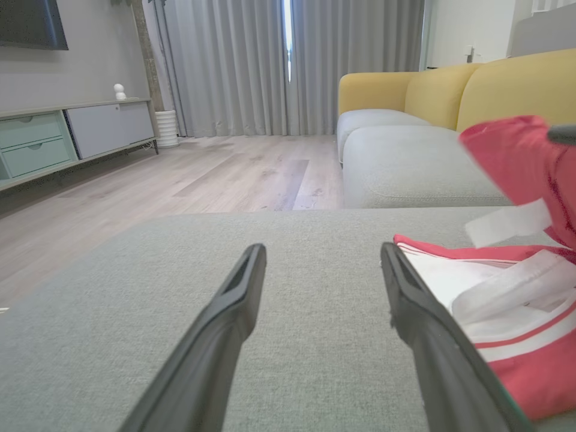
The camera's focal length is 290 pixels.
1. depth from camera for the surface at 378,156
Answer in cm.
88.9 cm
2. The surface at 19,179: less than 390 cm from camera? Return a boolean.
True
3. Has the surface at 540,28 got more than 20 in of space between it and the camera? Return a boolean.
True
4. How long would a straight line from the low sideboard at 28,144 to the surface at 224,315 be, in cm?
218.4 cm
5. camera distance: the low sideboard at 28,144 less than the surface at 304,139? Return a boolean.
True
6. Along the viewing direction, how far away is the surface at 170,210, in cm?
155.6 cm
